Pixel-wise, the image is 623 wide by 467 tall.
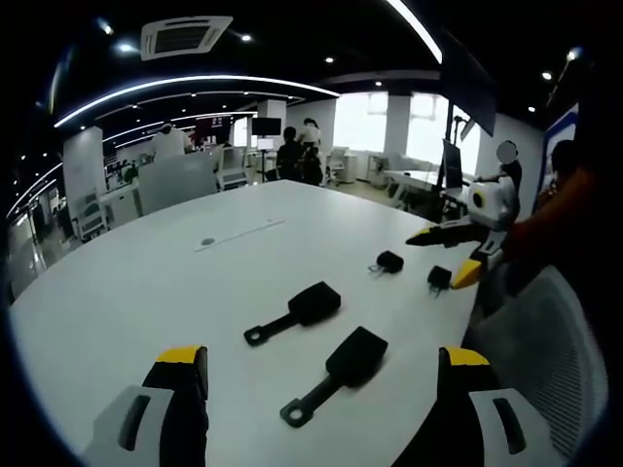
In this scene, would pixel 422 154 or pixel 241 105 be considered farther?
pixel 241 105

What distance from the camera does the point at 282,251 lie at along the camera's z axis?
0.480 m

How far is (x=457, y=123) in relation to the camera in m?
1.197

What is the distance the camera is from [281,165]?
2.908 m

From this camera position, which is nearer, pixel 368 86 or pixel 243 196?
pixel 243 196

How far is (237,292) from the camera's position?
0.348 m

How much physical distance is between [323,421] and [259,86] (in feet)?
20.066

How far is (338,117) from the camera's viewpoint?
15.463ft

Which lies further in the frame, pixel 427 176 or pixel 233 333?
pixel 427 176

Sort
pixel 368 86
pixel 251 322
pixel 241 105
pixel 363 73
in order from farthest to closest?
1. pixel 241 105
2. pixel 368 86
3. pixel 363 73
4. pixel 251 322

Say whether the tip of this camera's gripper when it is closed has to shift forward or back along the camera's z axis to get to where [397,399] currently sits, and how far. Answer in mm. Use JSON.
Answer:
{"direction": "forward", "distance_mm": 74}

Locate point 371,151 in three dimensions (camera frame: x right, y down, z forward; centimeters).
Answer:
(118.2, -231.2, 442.2)

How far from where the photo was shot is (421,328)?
0.289m

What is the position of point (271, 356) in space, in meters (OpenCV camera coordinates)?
(-0.068, 0.145, 0.244)

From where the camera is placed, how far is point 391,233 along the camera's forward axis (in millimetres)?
593

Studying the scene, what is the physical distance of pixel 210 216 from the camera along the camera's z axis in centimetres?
66.7

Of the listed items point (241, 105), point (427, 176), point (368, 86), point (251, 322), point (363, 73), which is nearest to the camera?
point (251, 322)

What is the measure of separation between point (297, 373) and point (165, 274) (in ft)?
1.203

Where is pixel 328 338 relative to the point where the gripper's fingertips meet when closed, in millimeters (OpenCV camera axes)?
(6, 71, 162)

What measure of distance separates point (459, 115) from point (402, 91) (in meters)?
3.232

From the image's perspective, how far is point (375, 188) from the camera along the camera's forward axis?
4173mm

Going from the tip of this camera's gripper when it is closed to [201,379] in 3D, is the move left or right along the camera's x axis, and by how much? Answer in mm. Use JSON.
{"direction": "left", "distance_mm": 55}

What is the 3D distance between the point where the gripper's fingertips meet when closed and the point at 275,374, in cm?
15.9

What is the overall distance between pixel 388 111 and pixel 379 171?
1.522m

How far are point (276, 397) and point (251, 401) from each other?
31 mm

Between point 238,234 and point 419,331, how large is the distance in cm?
49.9

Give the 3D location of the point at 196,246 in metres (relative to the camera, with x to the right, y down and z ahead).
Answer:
(-0.338, -0.005, 0.482)
